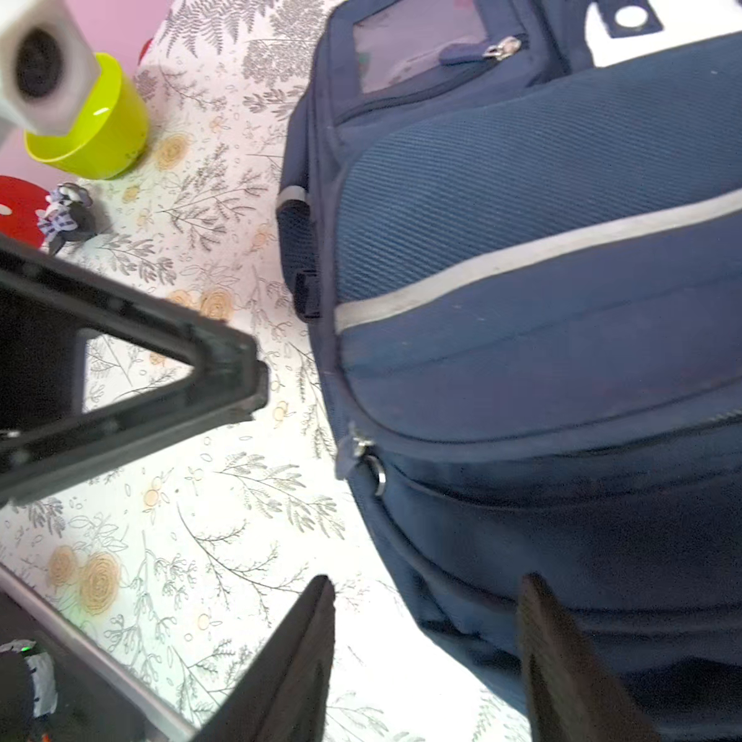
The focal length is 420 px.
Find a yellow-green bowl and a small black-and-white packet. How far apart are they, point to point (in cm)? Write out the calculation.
Yellow-green bowl: pixel (96, 129), depth ≈ 40.2 cm
Small black-and-white packet: pixel (66, 216), depth ≈ 37.8 cm
Gap across the image ≈ 8.7 cm
Depth gap = 40.2 − 37.8 = 2.4 cm
Distance = √(gap across the image² + depth gap²) = √(8.7² + 2.4²) = 9.0 cm
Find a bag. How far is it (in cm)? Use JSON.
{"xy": [675, 386], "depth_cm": 11.1}
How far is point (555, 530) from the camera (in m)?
0.125
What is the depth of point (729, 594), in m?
0.116
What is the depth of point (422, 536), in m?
0.137
